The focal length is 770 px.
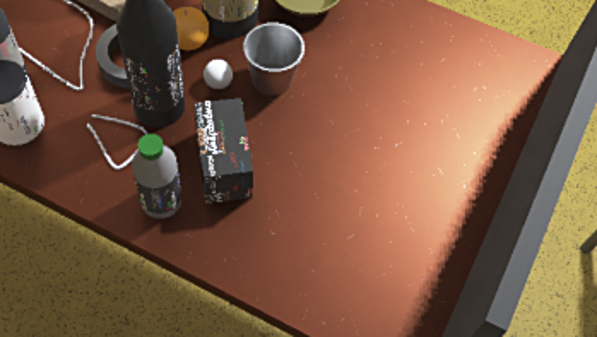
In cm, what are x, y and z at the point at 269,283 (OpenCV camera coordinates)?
(-3.9, 15.0, 100.0)

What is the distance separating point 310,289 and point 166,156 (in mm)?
255

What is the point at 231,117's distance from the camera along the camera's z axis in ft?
3.393

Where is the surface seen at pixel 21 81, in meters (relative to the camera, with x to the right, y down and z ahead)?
(-0.368, -0.116, 0.999)

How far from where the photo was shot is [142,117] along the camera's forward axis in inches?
42.99

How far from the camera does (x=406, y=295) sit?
1005 mm

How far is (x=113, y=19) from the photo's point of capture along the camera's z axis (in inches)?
47.13

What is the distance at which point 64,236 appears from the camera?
1.856 meters

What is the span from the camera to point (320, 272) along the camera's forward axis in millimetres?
1012

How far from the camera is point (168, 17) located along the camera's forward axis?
0.948m

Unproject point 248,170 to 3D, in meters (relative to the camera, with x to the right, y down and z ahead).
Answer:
(-0.065, 0.002, 0.995)

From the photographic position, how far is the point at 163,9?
0.938m

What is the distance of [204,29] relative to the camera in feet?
3.760
